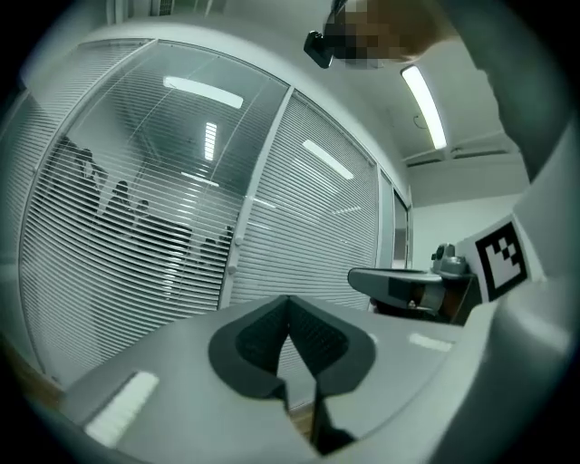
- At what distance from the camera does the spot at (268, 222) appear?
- Estimated at 61.5 cm.
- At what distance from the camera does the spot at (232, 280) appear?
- Estimated at 48.6 cm.
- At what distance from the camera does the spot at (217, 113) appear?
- Estimated at 50.3 cm.
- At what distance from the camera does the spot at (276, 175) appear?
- Estimated at 66.1 cm.
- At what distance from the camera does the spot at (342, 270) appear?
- Estimated at 86.2 cm.
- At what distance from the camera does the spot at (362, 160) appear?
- Estimated at 120.6 cm.
